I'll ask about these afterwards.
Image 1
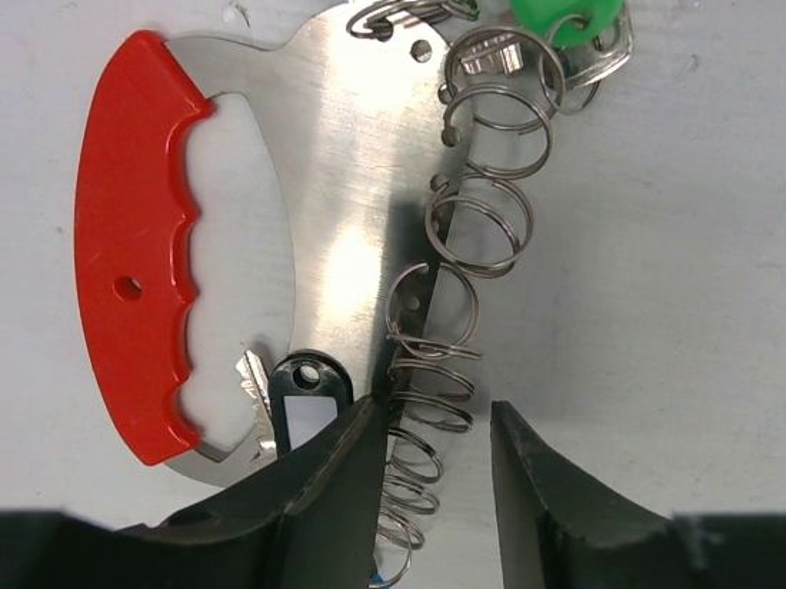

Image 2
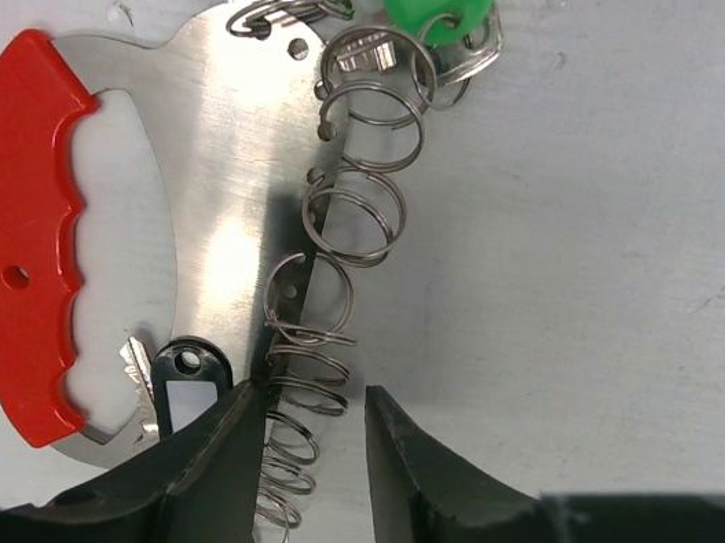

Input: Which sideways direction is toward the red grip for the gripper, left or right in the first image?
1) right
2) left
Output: 2
